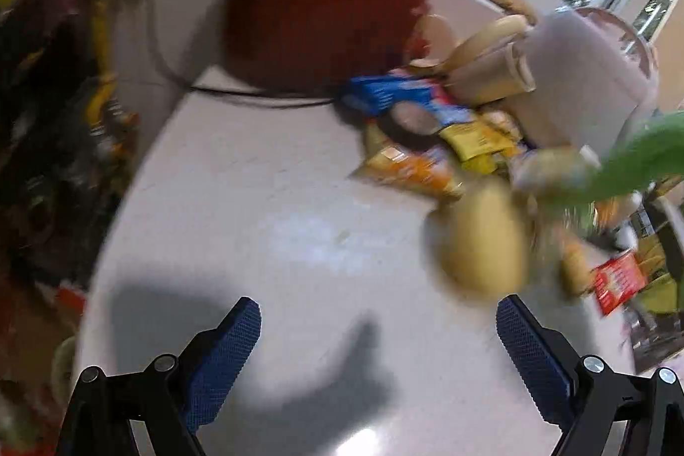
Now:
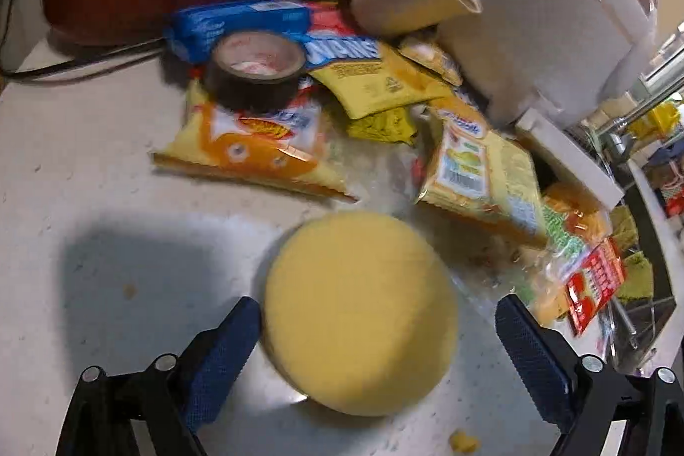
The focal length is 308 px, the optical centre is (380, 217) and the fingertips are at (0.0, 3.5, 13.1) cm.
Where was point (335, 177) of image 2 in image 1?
[457, 191]
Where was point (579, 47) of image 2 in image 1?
[598, 111]
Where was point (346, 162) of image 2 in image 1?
[462, 183]
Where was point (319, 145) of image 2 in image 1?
[448, 172]
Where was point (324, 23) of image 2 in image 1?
[438, 95]
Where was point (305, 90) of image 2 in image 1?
[437, 140]
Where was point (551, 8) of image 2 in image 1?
[578, 84]
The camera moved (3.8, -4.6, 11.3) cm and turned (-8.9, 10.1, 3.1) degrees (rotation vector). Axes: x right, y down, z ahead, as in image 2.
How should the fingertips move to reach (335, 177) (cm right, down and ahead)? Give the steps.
Match in image 1: (457, 191)
Lens distortion: small
Without the rotation = (457, 191) rotated by (8.9, -10.1, -3.1) degrees = (400, 140)
Parallax in x = 400 - 335 = 65 px
Pixels from centre = 400 - 380 = 20 px
Depth = (focal length · move right - pixels from centre · move ahead) / parallax = (308 · 3.8 - 20 · 11.3) / 65 = (1170.4 - 226) / 65 = 944.4 / 65 = 14.5 cm
Right of the camera = (x - centre x) · depth / focal length = (335 - 380) · 14.5 / 308 = -2.1 cm
Down from the camera = (y - centre y) · depth / focal length = (177 - 217) · 14.5 / 308 = -1.9 cm
Offset = (right, down, depth) - fingertips = (-2.1, -1.9, 14.5) - (0.0, 3.5, 13.1) = (-2.1, -5.4, 1.4) cm
Would closing now pinch that exact spot? no
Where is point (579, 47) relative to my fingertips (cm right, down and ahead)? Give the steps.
Match in image 1: (598, 111)
Lens distortion: too large to triangulate
Depth ≈ 17.7 cm
Right of the camera ≈ 15.7 cm
Down from the camera ≈ -13.5 cm
Offset = (right, down, depth) - fingertips = (15.7, -13.5, 17.7) - (0.0, 3.5, 13.1) = (15.7, -17.0, 4.6) cm
Would closing now pinch that exact spot? no
